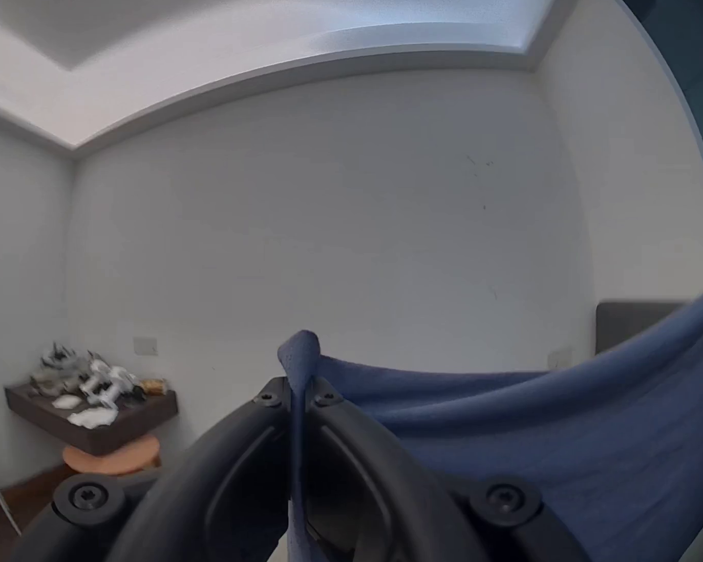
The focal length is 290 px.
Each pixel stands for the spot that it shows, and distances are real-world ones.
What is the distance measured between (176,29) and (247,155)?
917 mm

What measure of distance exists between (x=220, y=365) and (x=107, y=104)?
1938 millimetres

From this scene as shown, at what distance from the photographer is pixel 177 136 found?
4.435ft

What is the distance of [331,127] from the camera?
132.7 cm

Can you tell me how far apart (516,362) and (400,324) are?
0.632 m

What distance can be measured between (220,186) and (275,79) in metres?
0.661

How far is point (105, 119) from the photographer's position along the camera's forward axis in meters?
1.237

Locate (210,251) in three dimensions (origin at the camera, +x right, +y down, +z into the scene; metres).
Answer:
(-0.699, -0.142, 1.327)

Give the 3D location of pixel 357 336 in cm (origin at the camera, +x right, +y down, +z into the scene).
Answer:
(3.1, 24.8, 129.9)

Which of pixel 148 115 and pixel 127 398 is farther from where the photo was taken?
pixel 148 115

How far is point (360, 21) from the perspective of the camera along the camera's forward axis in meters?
1.236

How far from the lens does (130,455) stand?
31.88 inches

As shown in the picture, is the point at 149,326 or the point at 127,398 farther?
the point at 149,326

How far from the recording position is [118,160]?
1354 millimetres

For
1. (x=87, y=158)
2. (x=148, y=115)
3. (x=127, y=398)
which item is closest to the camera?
(x=127, y=398)

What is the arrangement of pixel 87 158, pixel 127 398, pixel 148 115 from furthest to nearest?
1. pixel 87 158
2. pixel 148 115
3. pixel 127 398

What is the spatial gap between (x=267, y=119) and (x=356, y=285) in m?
0.991

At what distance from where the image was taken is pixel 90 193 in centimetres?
135.1

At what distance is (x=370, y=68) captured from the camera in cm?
128.5

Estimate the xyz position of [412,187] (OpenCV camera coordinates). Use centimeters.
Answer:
(29.5, -42.8, 130.8)

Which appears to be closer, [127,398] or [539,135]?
[127,398]

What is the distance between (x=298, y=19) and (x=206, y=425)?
2.326 meters

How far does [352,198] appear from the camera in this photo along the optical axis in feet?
4.310
